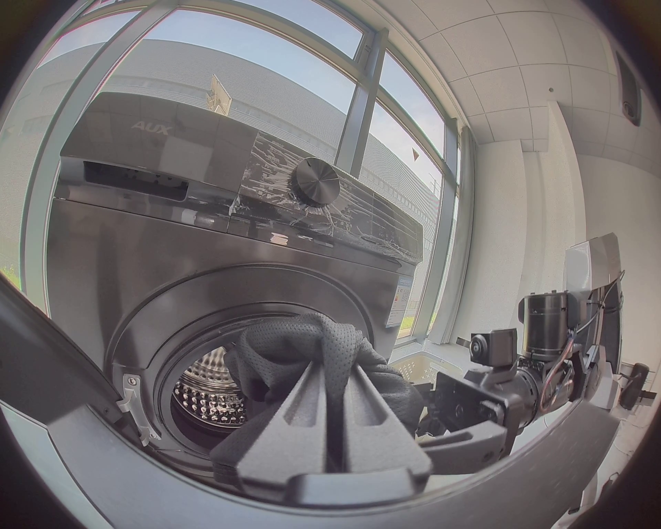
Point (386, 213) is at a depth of 28.8 centimetres.
